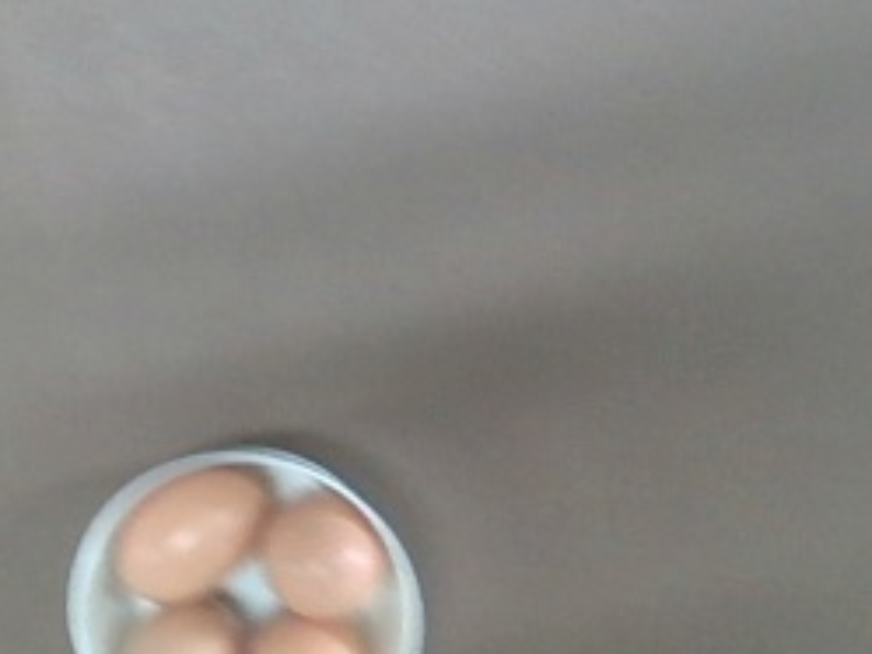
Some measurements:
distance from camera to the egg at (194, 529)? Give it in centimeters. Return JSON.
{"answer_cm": 46.8}

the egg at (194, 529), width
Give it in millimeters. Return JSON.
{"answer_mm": 38}

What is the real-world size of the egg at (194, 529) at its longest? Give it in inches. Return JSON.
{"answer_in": 2.3}

